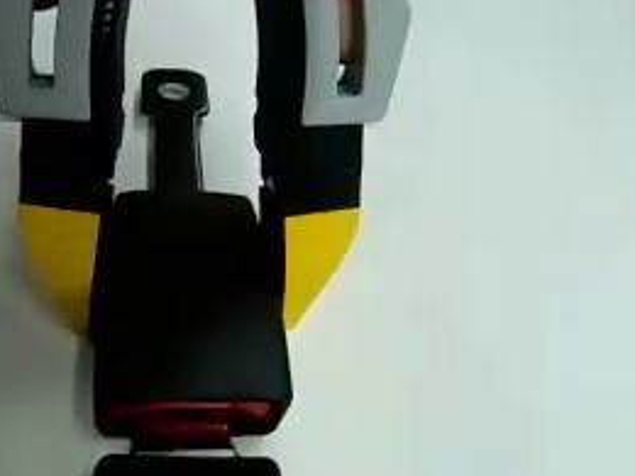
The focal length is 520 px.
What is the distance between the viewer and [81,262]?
12.0cm

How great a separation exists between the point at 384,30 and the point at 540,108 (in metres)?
0.241

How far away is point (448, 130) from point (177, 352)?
0.643ft

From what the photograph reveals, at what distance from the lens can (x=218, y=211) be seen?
0.492 feet

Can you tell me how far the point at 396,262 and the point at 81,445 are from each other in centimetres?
13.1

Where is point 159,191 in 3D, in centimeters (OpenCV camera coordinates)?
(-4.7, -1.5, 15.2)

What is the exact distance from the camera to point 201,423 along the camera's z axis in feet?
0.393

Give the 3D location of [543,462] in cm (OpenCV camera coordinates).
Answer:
(9.1, 7.8, 17.0)

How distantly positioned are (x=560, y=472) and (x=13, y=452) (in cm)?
19.0

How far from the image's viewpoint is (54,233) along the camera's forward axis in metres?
0.114

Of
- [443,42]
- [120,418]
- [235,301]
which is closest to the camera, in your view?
[120,418]

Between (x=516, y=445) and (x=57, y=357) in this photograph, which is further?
(x=516, y=445)

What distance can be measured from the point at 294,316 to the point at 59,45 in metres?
0.097

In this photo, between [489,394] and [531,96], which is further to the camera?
[531,96]

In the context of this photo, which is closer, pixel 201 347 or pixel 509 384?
pixel 201 347

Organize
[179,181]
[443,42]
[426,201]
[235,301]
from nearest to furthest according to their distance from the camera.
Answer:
[235,301]
[179,181]
[426,201]
[443,42]

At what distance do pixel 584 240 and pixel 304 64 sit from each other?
0.208 metres

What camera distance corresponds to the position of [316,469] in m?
0.142

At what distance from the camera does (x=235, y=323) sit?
129 millimetres

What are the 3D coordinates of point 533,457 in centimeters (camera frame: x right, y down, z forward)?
(8.6, 7.6, 17.0)

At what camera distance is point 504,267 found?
220 millimetres

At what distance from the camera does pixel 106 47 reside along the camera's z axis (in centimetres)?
9.9

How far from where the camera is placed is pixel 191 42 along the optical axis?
24.6 cm
